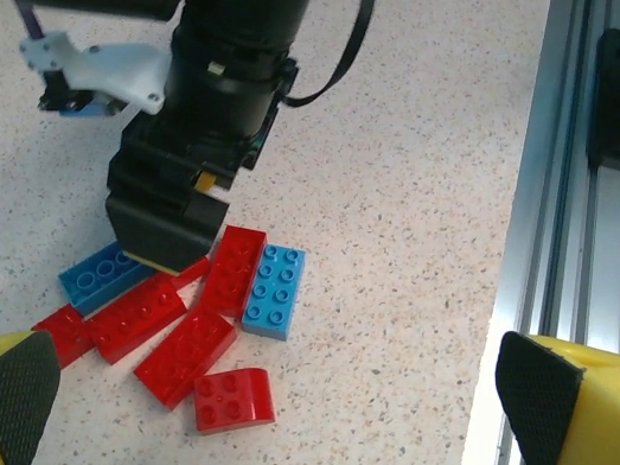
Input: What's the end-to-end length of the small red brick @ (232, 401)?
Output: About 48 millimeters.
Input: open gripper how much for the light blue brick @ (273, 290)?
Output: Around 33 millimeters, I'd say.
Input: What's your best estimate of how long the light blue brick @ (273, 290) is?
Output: 66 millimeters or so.
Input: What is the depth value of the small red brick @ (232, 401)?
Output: Approximately 284 millimeters.
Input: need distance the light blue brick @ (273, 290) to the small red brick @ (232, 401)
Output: ~78 millimeters
